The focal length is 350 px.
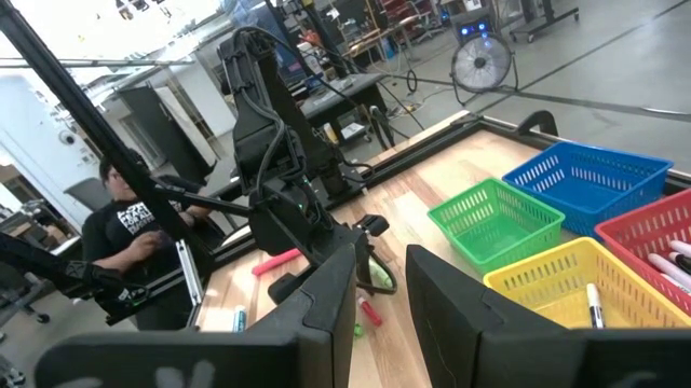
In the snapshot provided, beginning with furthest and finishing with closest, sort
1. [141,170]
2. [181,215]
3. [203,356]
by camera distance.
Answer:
[181,215] > [141,170] > [203,356]

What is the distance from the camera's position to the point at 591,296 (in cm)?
33.7

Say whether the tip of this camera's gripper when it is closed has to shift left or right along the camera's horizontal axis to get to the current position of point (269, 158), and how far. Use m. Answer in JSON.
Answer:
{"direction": "left", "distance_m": 0.099}

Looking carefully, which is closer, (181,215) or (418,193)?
(418,193)

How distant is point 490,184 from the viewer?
0.513 meters

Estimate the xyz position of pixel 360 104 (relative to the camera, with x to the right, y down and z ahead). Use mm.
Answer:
(49, -345, 1301)

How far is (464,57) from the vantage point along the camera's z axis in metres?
3.397

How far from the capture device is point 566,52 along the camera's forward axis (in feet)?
10.992

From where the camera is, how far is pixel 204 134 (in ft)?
15.262

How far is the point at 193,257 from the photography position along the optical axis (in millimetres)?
803

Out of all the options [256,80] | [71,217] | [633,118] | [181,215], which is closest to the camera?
[256,80]

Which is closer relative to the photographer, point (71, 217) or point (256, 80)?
point (256, 80)

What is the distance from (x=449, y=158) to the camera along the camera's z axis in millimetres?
765

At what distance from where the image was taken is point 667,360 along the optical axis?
36 millimetres

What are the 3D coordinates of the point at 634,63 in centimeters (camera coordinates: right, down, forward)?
(214.7, -100.0, 258.9)

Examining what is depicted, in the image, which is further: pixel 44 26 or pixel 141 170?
pixel 44 26

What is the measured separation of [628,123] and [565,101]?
640mm

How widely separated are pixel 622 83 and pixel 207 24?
419.8cm

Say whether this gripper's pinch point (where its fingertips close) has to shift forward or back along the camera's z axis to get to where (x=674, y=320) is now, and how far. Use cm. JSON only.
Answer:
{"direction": "forward", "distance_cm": 15.0}

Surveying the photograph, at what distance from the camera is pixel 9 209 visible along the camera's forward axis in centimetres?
341.9

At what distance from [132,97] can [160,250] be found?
11.794 ft

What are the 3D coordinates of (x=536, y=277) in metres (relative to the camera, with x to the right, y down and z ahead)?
(0.198, 0.084, 0.363)

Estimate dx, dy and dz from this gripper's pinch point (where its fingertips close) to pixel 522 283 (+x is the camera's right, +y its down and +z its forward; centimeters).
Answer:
(17.3, 7.3, 25.6)

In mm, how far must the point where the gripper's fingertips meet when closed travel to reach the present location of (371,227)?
372

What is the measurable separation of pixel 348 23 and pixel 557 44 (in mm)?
2377

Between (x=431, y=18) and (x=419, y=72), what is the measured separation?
31.26 inches

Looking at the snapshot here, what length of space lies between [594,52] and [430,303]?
395.4 centimetres
